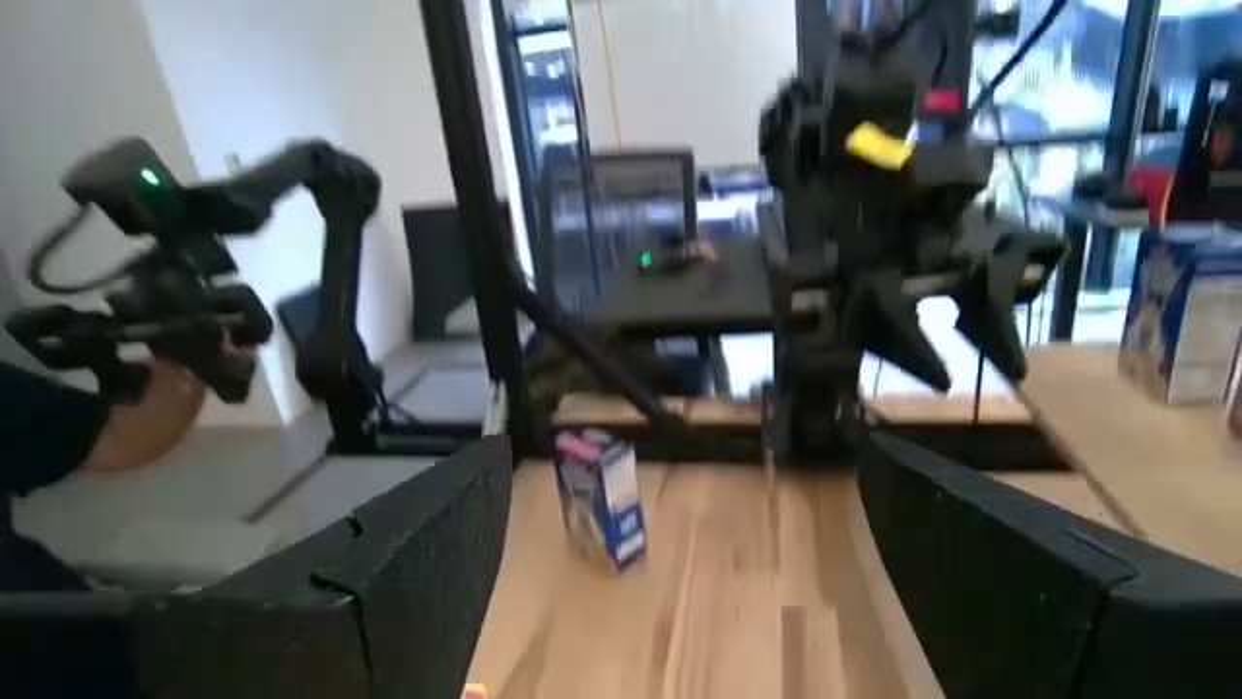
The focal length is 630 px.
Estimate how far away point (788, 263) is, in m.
0.388
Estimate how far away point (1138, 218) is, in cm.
201.7
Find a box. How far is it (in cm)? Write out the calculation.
Location: (596, 468)
Edges: (590, 428), (610, 568)
Span in the image = √((610 − 590)² + (568 − 428)²) = 141 px
True span ≈ 13.2 cm
Distance = focal length × true span / span in the image = 630 × 13.2 / 141 = 59.0 cm
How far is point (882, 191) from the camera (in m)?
0.411
